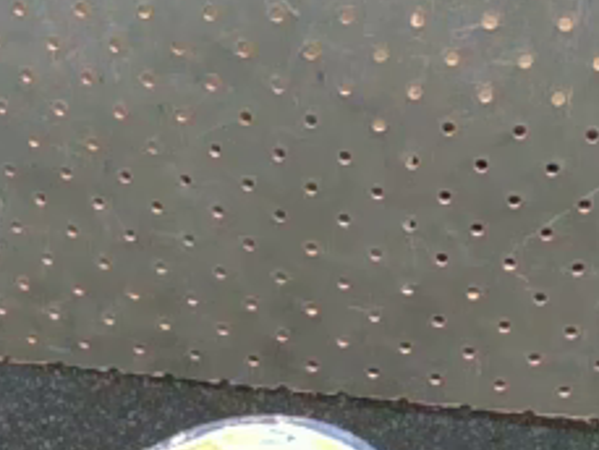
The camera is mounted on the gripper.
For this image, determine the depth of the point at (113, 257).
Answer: 36.5 cm.
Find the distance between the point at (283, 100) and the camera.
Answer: 32.4 cm.
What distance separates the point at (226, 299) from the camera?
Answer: 35.7 cm.
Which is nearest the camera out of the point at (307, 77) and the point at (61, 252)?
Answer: The point at (307, 77).
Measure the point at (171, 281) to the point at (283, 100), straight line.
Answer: 9.2 cm.
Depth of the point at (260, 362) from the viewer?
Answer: 36.3 cm.
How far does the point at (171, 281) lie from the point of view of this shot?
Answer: 36.1 cm.
